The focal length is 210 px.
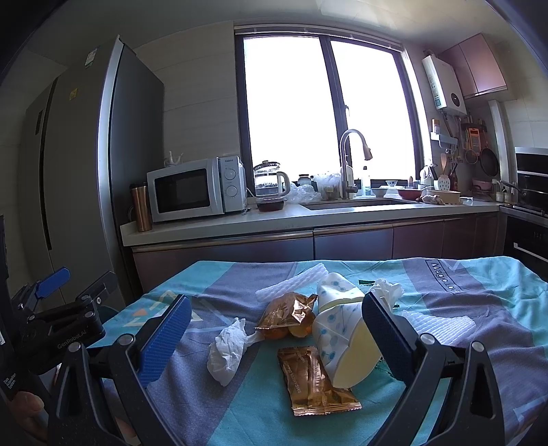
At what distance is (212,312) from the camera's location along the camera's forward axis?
342mm

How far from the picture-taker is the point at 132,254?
75.9 centimetres

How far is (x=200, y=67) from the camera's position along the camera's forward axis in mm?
1023

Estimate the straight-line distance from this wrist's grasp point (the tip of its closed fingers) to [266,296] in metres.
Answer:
0.203

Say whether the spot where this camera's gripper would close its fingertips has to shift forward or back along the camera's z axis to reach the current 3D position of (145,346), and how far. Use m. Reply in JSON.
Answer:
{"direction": "back", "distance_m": 0.067}

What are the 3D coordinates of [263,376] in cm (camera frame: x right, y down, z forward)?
(-1.3, 15.9, 20.2)

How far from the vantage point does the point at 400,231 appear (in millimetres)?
761

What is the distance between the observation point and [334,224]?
0.745 meters

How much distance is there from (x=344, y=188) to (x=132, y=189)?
44.51 inches

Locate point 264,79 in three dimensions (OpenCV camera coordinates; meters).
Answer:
(-0.074, -1.134, 1.203)

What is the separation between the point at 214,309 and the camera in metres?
0.349

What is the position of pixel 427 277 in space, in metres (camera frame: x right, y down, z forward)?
(0.329, 0.085, 0.360)

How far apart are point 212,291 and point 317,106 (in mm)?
1417

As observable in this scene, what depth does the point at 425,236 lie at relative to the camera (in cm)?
77.7

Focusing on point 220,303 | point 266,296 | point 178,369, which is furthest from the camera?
point 220,303

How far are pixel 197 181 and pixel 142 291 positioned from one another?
55.8cm

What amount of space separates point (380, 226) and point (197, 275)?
2.214ft

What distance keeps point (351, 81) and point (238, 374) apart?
1826 millimetres

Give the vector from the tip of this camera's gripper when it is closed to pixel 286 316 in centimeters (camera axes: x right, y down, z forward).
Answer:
(1.3, 6.2, 12.0)

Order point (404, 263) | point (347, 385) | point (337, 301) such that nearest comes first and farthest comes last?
point (347, 385) → point (337, 301) → point (404, 263)

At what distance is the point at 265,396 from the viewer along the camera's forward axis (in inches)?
6.84

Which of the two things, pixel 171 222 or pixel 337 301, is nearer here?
pixel 337 301

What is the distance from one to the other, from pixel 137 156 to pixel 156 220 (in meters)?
0.350

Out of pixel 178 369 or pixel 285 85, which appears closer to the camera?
pixel 178 369

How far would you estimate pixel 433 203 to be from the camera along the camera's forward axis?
2.713ft

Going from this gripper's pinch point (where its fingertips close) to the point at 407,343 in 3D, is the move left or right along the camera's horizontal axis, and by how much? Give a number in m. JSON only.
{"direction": "right", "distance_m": 0.049}

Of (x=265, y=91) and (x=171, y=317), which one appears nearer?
(x=171, y=317)
